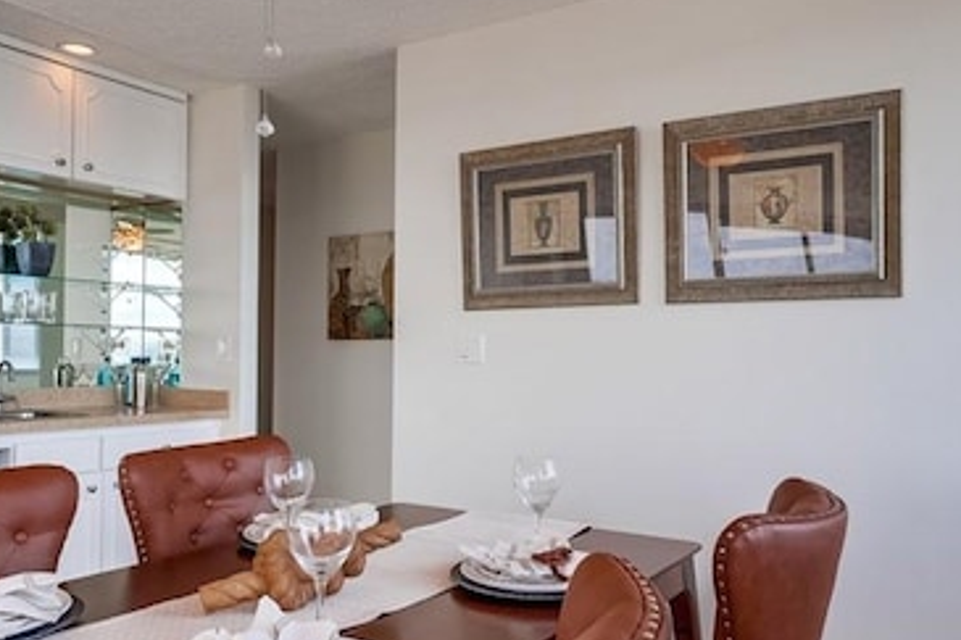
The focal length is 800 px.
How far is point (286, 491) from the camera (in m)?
1.562
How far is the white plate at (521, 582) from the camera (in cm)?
139.9
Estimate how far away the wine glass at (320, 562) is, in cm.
112.8
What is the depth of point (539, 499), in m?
1.665
